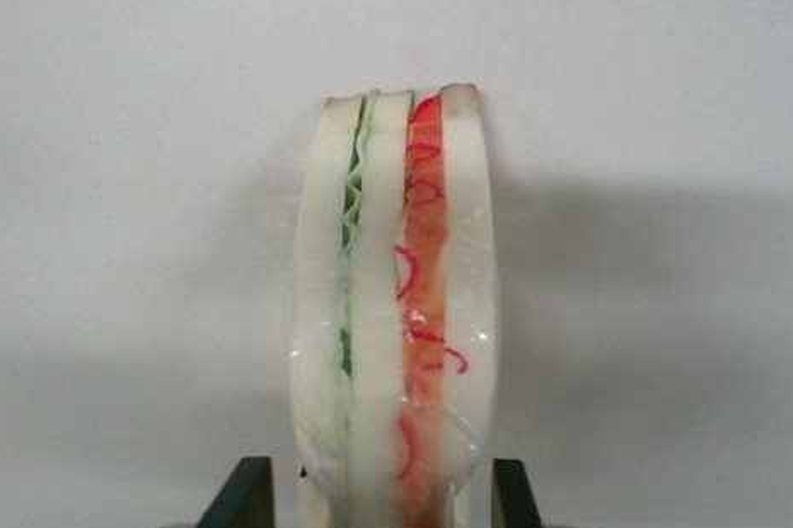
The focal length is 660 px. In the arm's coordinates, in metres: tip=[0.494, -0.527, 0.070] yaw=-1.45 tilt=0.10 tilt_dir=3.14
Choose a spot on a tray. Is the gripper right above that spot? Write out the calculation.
Tray: pixel (730, 106)
Going straight down, the gripper lands at: (385, 487)
Offset right in the picture ≈ 0.102 m
Offset up in the picture ≈ 0.089 m
Picture right, in the arm's axes = (cos(yaw), sin(yaw)) = (cos(-1.45), sin(-1.45)) = (0.121, -0.993)
Picture up, in the arm's axes = (-sin(yaw), cos(yaw)) = (0.993, 0.121)
Move = offset right · picture right + offset up · picture up = 0.102 · (0.121, -0.993) + 0.089 · (0.993, 0.121) = (0.101, -0.091) m
Goal = tip + move = (0.494, -0.527) + (0.101, -0.091) = (0.595, -0.618) m
Distance to move = √(0.101² + (-0.091)²) = 0.136 m
Lined up (within 0.02 m)? 0.136 ≥ 0.02, so no
